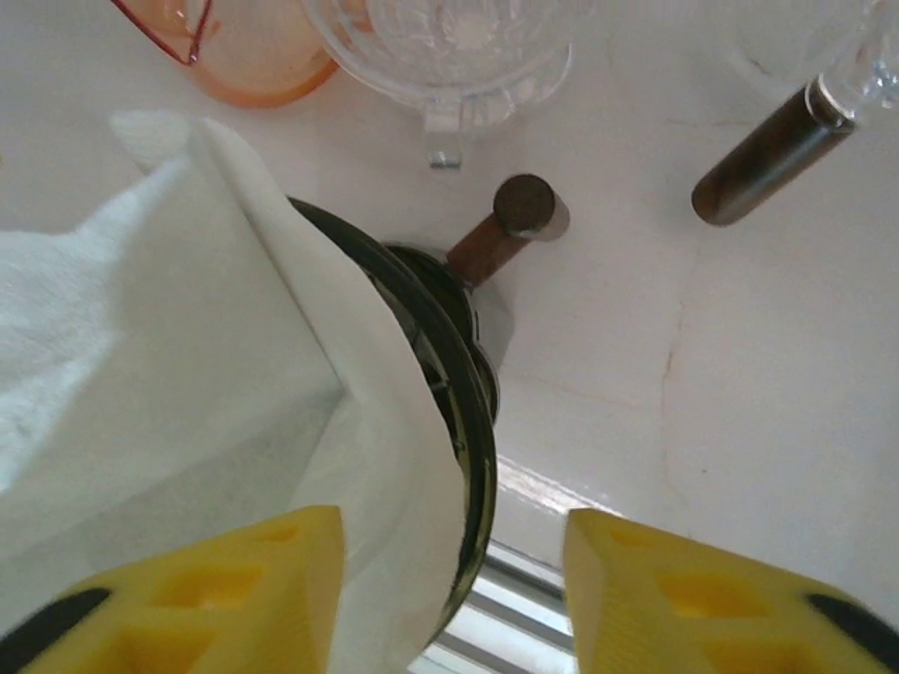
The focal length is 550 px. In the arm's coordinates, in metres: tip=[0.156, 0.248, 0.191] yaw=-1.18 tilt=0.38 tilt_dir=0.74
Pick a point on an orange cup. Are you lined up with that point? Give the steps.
Orange cup: at (240, 58)
Going straight down, the gripper lands at: (481, 439)
Gap right in the picture ≈ -0.129 m
Gap up in the picture ≈ 0.148 m
Picture right, in the arm's axes = (cos(yaw), sin(yaw)) = (cos(-1.18), sin(-1.18)) = (0.381, -0.925)
Picture up, in the arm's axes = (-sin(yaw), cos(yaw)) = (0.925, 0.381)
Move = gap right · picture right + gap up · picture up = -0.129 · (0.381, -0.925) + 0.148 · (0.925, 0.381) = (0.088, 0.176) m
Goal = tip + move = (0.156, 0.248) + (0.088, 0.176) = (0.244, 0.424) m
Length of the move = √(0.088² + 0.176²) = 0.197 m
Lined up (within 0.02 m)? 0.197 ≥ 0.02, so no
